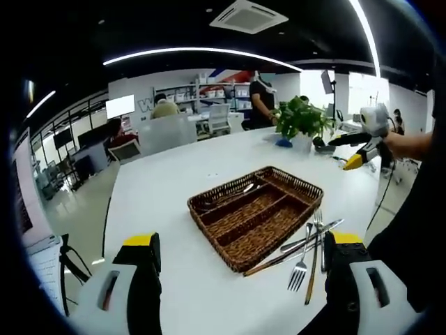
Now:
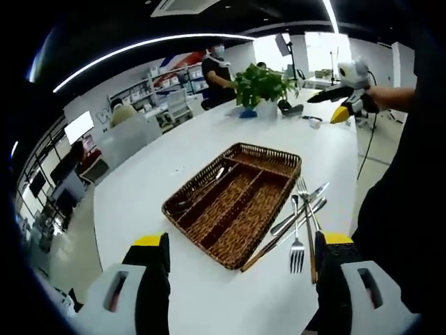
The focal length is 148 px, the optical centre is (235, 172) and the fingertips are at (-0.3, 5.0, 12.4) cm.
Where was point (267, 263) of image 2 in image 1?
[270, 275]
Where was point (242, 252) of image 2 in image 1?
[250, 258]
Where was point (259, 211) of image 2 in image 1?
[275, 228]
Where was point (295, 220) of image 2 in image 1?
[304, 244]
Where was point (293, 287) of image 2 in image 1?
[287, 304]
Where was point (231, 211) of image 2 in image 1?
[250, 221]
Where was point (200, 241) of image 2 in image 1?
[216, 238]
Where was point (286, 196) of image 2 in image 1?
[303, 221]
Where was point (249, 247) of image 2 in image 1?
[258, 255]
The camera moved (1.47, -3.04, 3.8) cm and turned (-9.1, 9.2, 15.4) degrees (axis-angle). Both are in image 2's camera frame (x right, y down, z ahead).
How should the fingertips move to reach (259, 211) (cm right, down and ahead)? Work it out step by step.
Same point in image 1: (275, 228)
Lens distortion: too large to triangulate
Depth ≈ 34.5 cm
Right of the camera ≈ 5.7 cm
Down from the camera ≈ 9.4 cm
Offset = (right, down, depth) - fingertips = (5.7, 9.4, 34.5) - (-0.3, 5.0, 12.4) = (6.0, 4.4, 22.1) cm
Would closing now pinch that exact spot? no
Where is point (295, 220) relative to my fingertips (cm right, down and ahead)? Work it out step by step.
Same point in image 1: (304, 244)
Lens distortion: too large to triangulate
Depth ≈ 30.4 cm
Right of the camera ≈ 13.5 cm
Down from the camera ≈ 10.9 cm
Offset = (right, down, depth) - fingertips = (13.5, 10.9, 30.4) - (-0.3, 5.0, 12.4) = (13.8, 5.9, 18.0) cm
Would closing now pinch that exact spot? no
